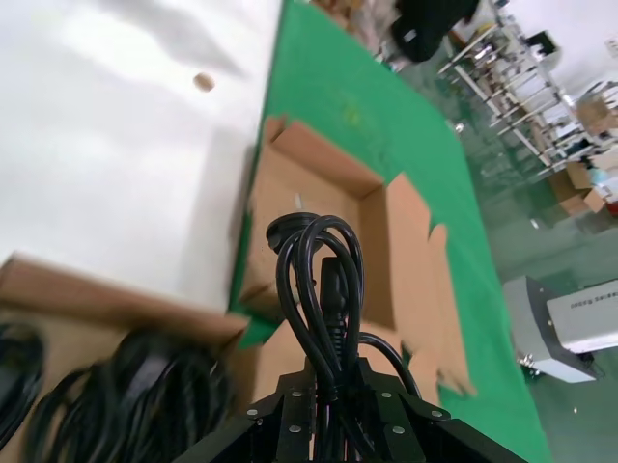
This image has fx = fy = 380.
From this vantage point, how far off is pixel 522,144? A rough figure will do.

The depth is 505 centimetres.

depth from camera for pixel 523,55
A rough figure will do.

Looks like 397 centimetres.

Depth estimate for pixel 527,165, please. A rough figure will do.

About 476 centimetres.

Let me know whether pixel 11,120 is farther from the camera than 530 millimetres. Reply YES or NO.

NO.

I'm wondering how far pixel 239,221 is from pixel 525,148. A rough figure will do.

They're about 561 centimetres apart.

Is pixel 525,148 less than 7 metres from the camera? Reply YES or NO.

YES.

